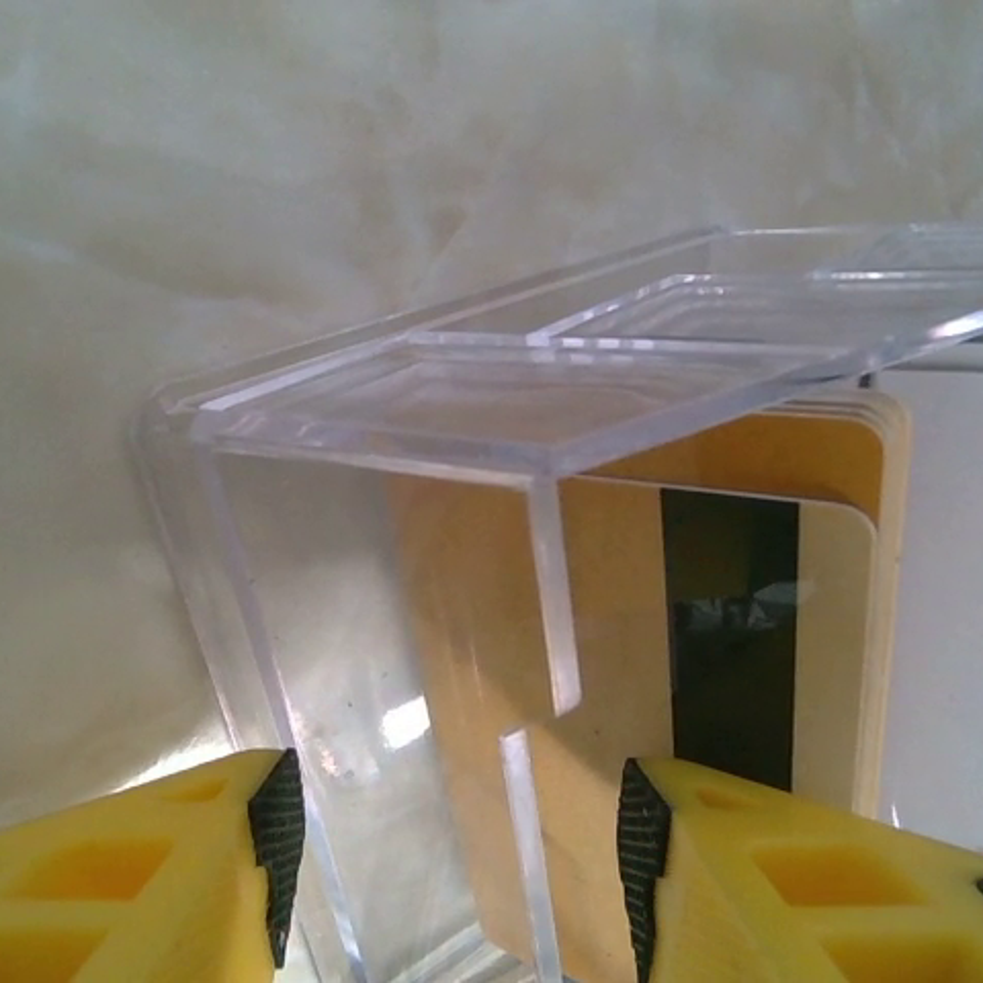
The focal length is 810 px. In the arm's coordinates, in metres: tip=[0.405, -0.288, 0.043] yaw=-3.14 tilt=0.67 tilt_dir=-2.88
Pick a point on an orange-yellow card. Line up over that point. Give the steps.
Orange-yellow card: pixel (834, 617)
Spot straight below the gripper: (353, 701)
Gap right in the picture ≈ 0.023 m
Gap up in the picture ≈ 0.027 m
Picture right, in the arm's axes = (cos(yaw), sin(yaw)) = (cos(-3.14), sin(-3.14)) = (-1.000, -0.002)
Picture up, in the arm's axes = (-sin(yaw), cos(yaw)) = (0.002, -1.000)
Move = gap right × picture right + gap up × picture up = 0.023 × (-1.000, -0.002) + 0.027 × (0.002, -1.000) = (-0.023, -0.027) m
Goal = tip + move = (0.405, -0.288) + (-0.023, -0.027) = (0.382, -0.315) m
Distance to move = √((-0.023)² + (-0.027)²) = 0.035 m
Lined up to begin with (within 0.02 m)? 0.035 ≥ 0.02, so no
